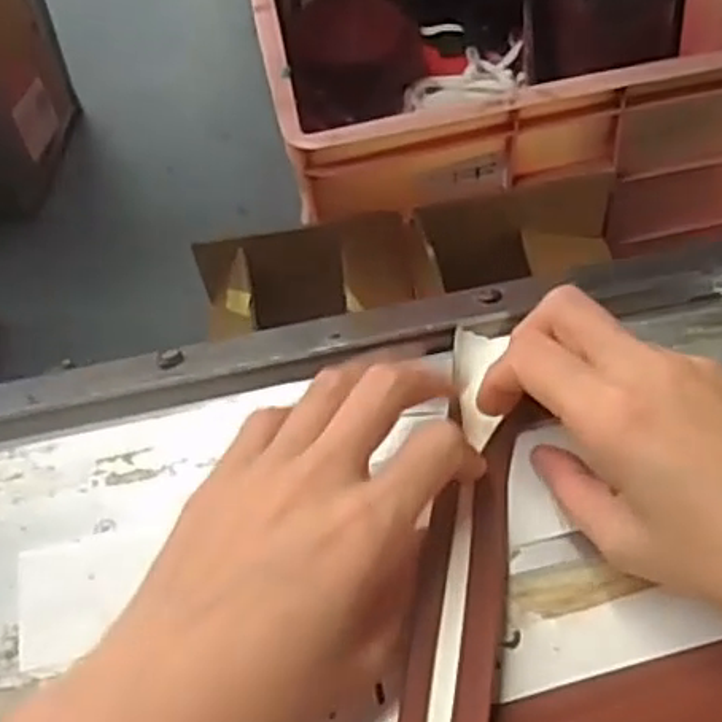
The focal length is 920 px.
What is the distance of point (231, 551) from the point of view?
292 mm

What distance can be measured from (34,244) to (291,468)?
4.617ft

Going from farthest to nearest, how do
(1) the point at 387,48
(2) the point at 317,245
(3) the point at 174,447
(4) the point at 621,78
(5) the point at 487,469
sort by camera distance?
(1) the point at 387,48, (2) the point at 317,245, (4) the point at 621,78, (3) the point at 174,447, (5) the point at 487,469

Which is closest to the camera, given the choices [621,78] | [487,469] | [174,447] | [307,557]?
[307,557]

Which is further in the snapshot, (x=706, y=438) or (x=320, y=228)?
(x=320, y=228)

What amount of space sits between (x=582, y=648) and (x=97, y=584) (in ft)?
0.604

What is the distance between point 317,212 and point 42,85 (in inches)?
29.83

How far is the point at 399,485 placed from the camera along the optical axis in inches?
11.76

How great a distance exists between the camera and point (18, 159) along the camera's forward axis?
152.4cm

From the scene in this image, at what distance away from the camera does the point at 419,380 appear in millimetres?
329

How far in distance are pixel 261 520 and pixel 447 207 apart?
82.5 centimetres

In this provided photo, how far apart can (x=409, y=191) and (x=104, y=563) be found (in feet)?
2.462

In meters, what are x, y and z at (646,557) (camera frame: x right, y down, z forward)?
(0.096, 0.066, 0.303)

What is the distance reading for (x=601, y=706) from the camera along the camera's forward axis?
315 millimetres

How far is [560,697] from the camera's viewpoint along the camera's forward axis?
1.047 ft

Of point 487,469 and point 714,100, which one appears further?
point 714,100

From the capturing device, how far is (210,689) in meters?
0.266

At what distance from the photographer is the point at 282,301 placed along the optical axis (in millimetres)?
1080

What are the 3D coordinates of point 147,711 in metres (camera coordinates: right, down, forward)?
(-0.057, 0.095, 0.261)

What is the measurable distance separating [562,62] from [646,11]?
0.106 m

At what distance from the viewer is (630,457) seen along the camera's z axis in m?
0.294

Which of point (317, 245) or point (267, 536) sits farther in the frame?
point (317, 245)

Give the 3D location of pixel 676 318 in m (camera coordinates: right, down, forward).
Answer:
(0.143, -0.019, 0.404)
